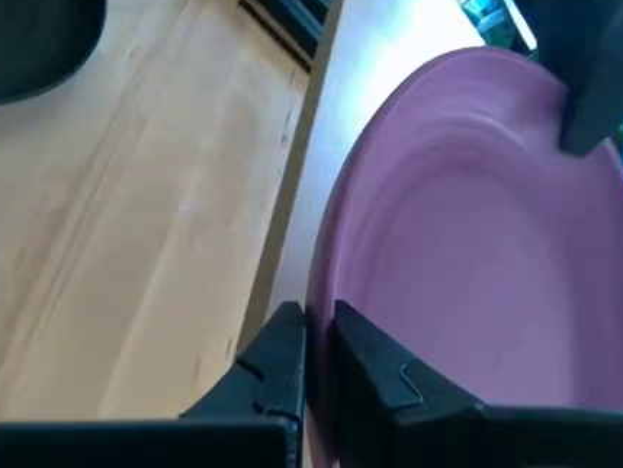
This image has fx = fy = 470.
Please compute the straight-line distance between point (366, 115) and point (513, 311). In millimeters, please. 133 millimeters.
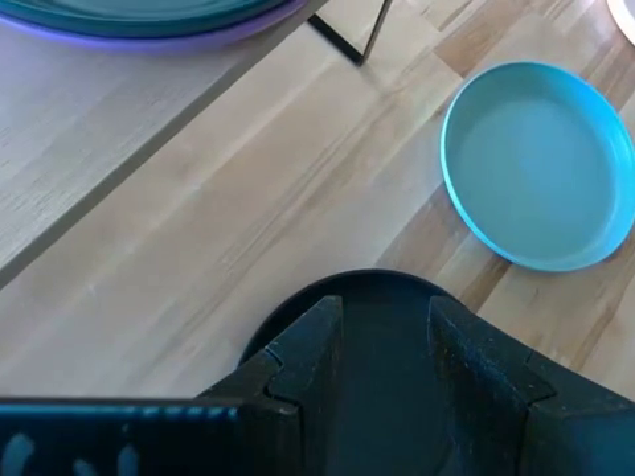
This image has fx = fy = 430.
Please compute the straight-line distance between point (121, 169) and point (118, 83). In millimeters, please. 35 millimeters.
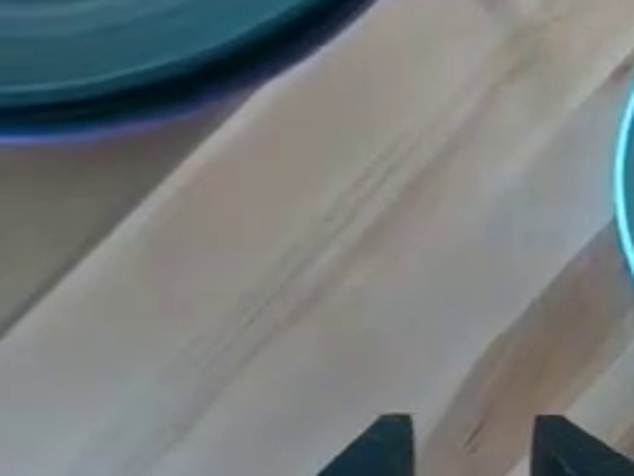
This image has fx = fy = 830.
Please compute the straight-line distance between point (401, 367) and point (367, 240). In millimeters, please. 54 millimeters.
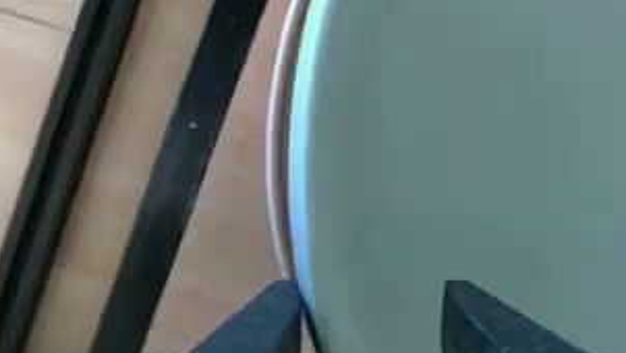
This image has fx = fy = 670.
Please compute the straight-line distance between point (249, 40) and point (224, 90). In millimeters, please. 12 millimeters.
